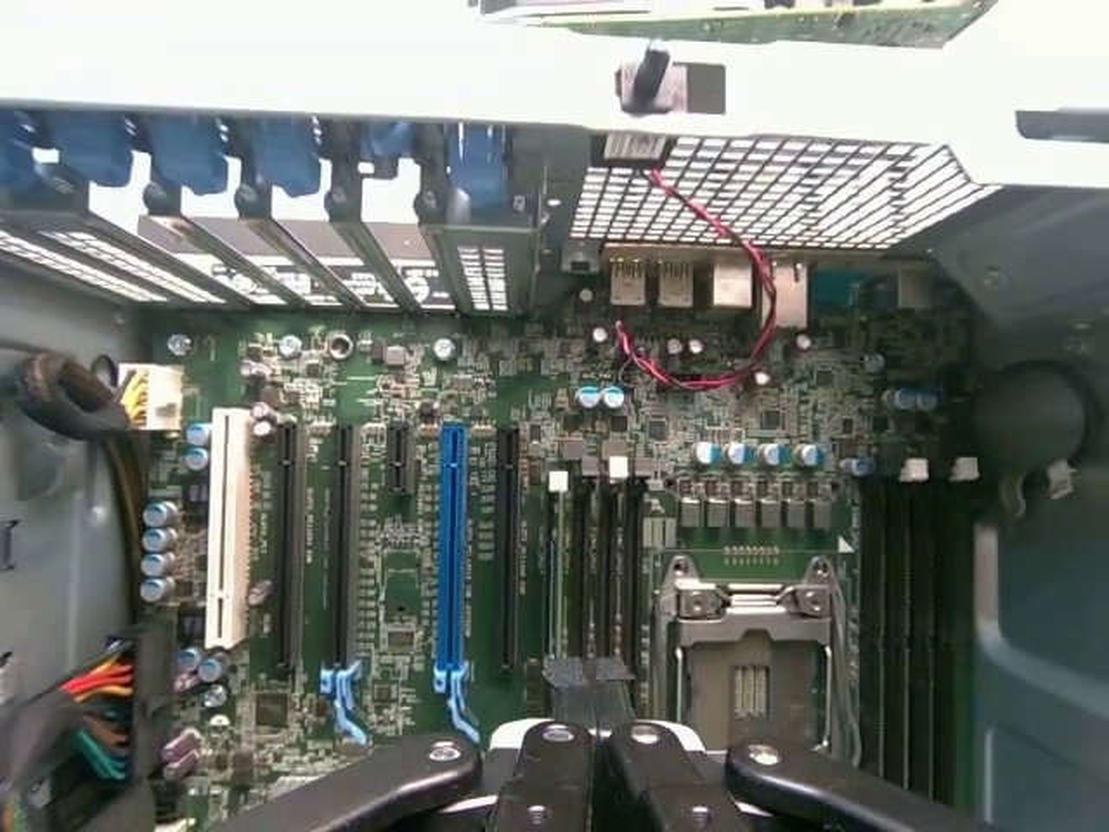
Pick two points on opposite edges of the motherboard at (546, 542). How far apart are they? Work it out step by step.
Actual size: about 27.4 cm
Edge pixels: (146, 575), (859, 517)
Size in the image = sqrt((859 - 146)^2 + (575 - 517)^2) = 715 px
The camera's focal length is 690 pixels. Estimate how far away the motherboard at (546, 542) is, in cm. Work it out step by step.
Distance from the camera = focal length * actual size / size in the image = 690 * 27.4 / 715 = 26.4 cm
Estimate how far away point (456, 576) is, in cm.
25.5
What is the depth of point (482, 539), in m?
0.264
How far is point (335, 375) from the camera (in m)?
0.263
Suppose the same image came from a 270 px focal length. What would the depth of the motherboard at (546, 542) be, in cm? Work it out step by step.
Distance from the camera = focal length * actual size / size in the image = 270 * 27.4 / 715 = 10.3 cm
